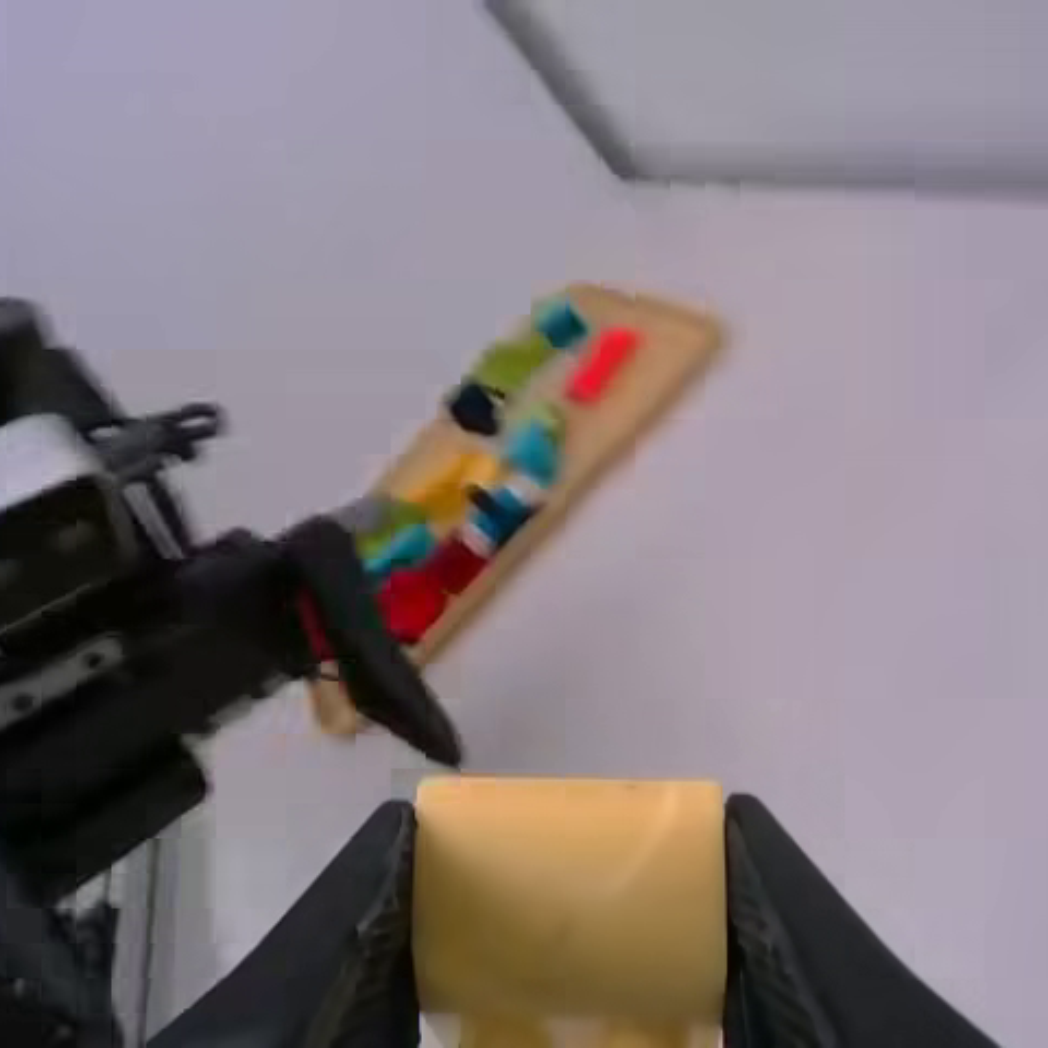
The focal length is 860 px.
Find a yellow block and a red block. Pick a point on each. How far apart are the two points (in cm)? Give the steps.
Yellow block: pixel (568, 894), depth ~ 8.3 cm
Red block: pixel (616, 343), depth ~ 62.5 cm
Offset across the image ~ 17.7 cm
Depth offset = 62.5 - 8.3 = 54.2 cm
Total distance = sqrt(offset across the image**2 + depth offset**2) = sqrt(17.7**2 + 54.2**2) = 57.0 cm
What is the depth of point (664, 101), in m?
0.725
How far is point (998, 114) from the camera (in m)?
0.455
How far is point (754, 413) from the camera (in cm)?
48.7
